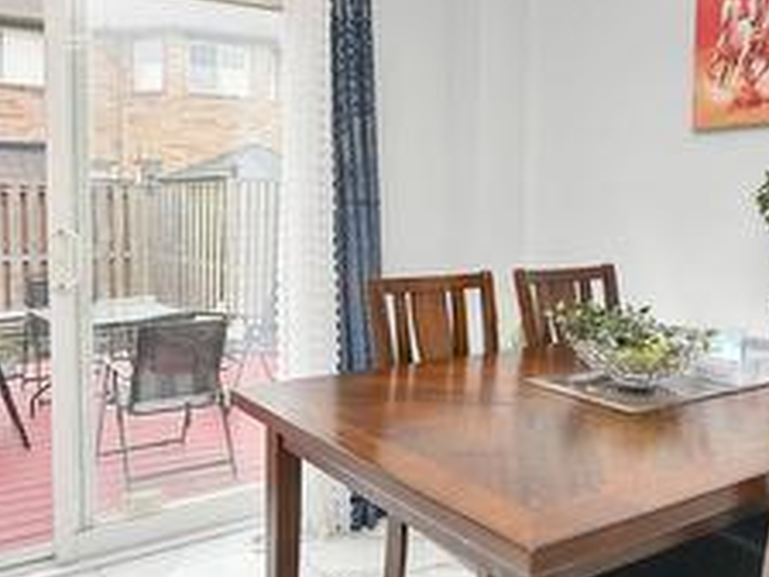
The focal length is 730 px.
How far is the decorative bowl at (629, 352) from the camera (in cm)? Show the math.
Edges: (553, 314), (687, 370)
Actual size ≈ 33.1 cm
Size in the image = sqrt((687 - 553)^2 + (370 - 314)^2) = 145 px
Distance = focal length * actual size / size in the image = 730 * 33.1 / 145 = 166.6 cm
